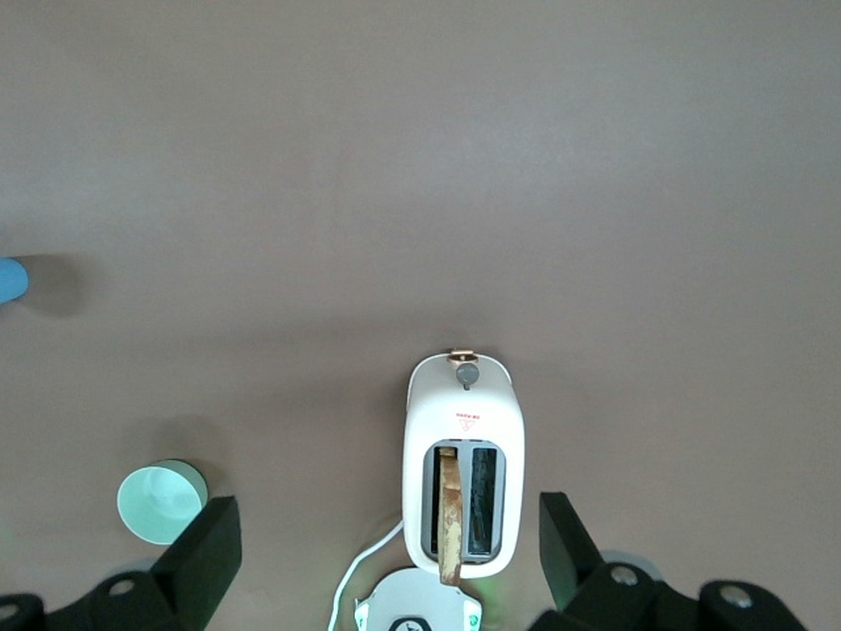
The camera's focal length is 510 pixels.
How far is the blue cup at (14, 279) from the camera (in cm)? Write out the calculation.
True size ≈ 5.1 cm
Edge pixels: (14, 260), (14, 299)
Size in the image = 299 - 260 = 39 px
Depth = focal length * true size / size in the image = 510 * 5.1 / 39 = 66.7 cm
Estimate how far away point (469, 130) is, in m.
0.631
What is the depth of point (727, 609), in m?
0.092
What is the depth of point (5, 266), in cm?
66.3
